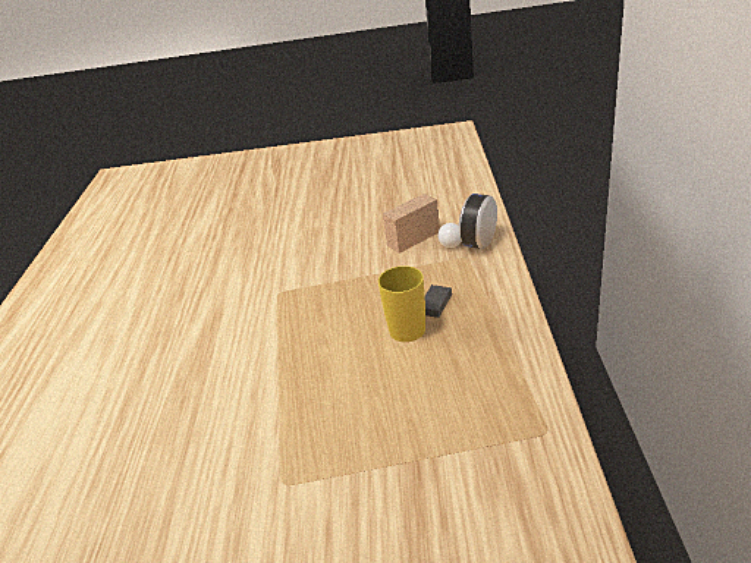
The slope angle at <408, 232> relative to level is 90°.
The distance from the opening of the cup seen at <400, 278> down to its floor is 3.2 inches.
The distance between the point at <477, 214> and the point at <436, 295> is 5.8 inches.
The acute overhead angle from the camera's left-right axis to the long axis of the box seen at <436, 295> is 65°.
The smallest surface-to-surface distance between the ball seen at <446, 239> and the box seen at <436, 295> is 4.2 inches.
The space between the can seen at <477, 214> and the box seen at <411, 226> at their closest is 2.3 inches.
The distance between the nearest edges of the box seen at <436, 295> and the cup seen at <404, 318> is 0.4 inches.
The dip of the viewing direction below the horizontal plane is 35°.
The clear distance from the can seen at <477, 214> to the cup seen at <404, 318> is 6.4 inches.
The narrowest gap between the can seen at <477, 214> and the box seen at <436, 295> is 4.0 inches.
